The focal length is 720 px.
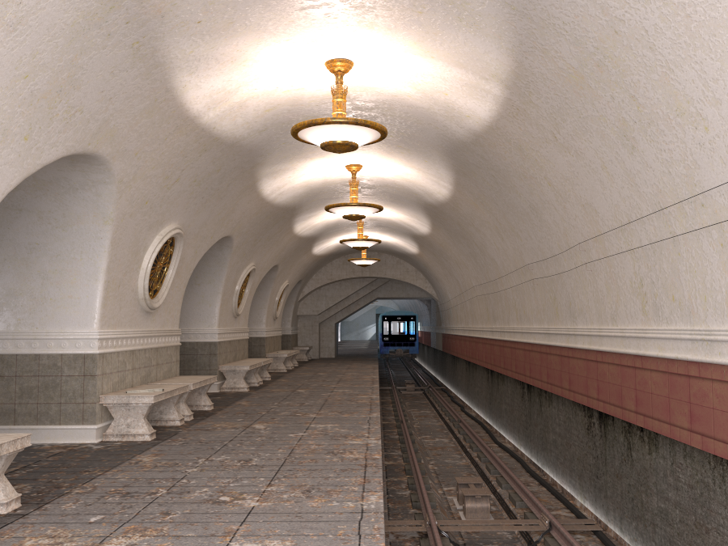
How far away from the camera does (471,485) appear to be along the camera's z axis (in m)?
9.36

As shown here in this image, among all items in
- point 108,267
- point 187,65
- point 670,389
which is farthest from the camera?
point 108,267

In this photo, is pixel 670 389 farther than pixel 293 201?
No

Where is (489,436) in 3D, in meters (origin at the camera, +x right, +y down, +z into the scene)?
(2.57, 3.34, 14.60)

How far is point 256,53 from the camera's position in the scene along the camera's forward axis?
6.94 meters

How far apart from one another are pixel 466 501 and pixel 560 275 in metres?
3.11

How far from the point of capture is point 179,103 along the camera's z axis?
23.5ft

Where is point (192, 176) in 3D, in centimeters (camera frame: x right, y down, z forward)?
(-216, -122, 912)

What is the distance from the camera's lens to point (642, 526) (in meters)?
6.96

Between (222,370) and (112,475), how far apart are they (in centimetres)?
788

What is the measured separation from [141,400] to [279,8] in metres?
4.49

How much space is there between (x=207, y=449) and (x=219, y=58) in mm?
3895

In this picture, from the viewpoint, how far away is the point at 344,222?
1881cm

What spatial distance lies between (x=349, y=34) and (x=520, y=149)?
95.5 inches

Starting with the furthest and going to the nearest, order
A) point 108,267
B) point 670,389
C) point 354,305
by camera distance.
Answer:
point 354,305
point 108,267
point 670,389

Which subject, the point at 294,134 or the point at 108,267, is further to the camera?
the point at 108,267

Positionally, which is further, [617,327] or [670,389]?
[617,327]

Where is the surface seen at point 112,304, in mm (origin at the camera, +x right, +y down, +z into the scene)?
(-2922, 367, 8422)

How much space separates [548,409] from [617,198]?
200 inches

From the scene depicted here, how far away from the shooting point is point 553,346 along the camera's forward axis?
33.0 ft

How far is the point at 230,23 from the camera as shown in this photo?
6.17m

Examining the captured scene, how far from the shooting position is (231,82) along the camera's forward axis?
7394 millimetres

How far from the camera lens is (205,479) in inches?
235
